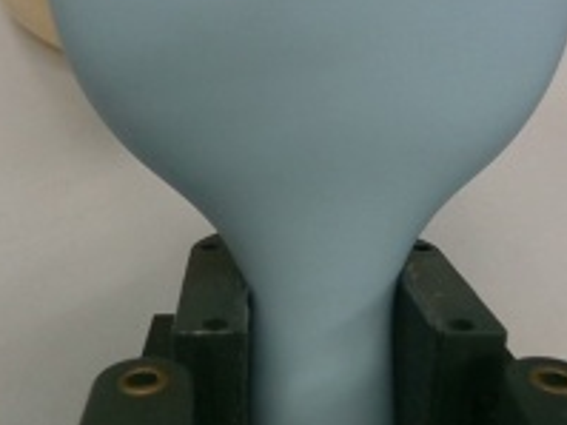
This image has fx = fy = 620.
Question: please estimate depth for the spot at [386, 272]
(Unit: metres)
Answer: It's roughly 0.088 metres from the lens.

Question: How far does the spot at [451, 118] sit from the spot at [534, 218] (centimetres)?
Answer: Approximately 15.9 centimetres.

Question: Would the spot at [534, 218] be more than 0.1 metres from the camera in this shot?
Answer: Yep.

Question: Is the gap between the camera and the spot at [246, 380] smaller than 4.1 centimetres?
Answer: Nope.

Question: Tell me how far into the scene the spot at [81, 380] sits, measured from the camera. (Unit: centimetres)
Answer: That's 16.0 centimetres.

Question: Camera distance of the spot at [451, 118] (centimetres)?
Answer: Around 7.8 centimetres.

